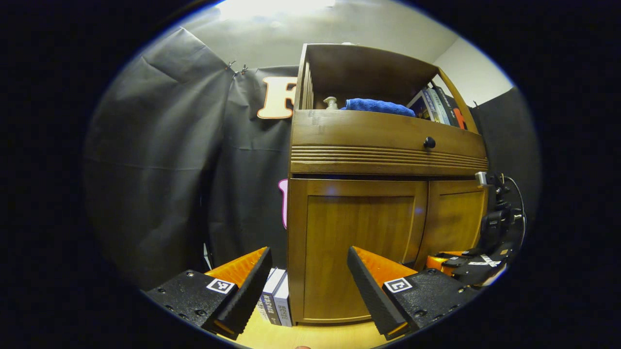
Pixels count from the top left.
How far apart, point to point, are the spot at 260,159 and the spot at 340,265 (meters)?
About 0.554 meters
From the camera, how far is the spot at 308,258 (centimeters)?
About 25.2 centimeters
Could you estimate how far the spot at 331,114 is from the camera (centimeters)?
About 27.6 centimeters
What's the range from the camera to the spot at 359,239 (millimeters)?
About 252 millimeters
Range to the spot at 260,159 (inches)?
About 25.3 inches
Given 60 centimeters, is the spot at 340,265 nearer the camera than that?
Yep
